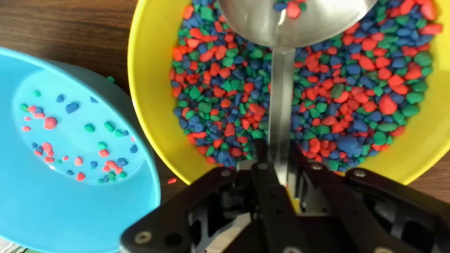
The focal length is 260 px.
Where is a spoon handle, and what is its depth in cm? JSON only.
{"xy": [283, 54], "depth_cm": 14.0}
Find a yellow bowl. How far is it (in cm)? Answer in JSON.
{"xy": [419, 148], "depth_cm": 14.8}
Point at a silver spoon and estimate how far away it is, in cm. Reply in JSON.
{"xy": [263, 25], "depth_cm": 13.4}
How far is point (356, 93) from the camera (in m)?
0.163
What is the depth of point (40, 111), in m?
0.220
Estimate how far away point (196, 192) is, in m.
0.105
